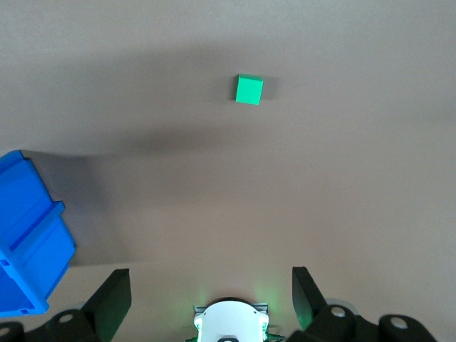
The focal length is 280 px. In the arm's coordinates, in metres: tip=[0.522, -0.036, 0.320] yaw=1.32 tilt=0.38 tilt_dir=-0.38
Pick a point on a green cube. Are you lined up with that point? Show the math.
Green cube: pixel (249, 85)
Where the gripper would land: (230, 115)
Error right in the image: about 0.029 m
Error up in the image: about 0.054 m
Image right, in the arm's axes = (cos(yaw), sin(yaw)) = (cos(1.32), sin(1.32)) = (0.248, 0.969)
Image up, in the arm's axes = (-sin(yaw), cos(yaw)) = (-0.969, 0.248)
Move = error right * image right + error up * image up = 0.029 * (0.248, 0.969) + 0.054 * (-0.969, 0.248) = (-0.045, 0.041) m
New position = tip + move = (0.522, -0.036) + (-0.045, 0.041) = (0.477, 0.005) m
Distance to move = sqrt((-0.045)^2 + 0.041^2) = 0.061 m
Lined up (within 0.02 m)? 0.061 >= 0.02, so no
